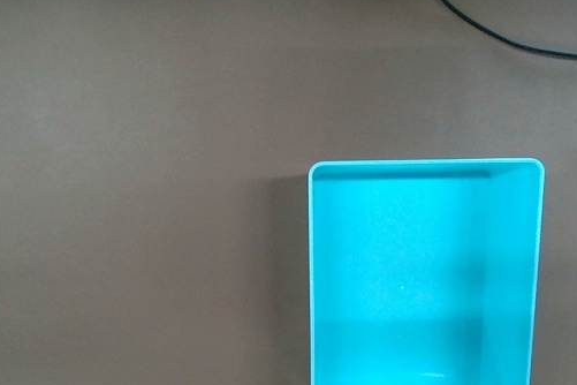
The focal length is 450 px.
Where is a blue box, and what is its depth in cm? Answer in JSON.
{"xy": [423, 246], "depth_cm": 56.2}
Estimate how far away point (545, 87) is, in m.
0.534
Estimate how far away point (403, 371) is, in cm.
58.8
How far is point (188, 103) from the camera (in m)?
0.536
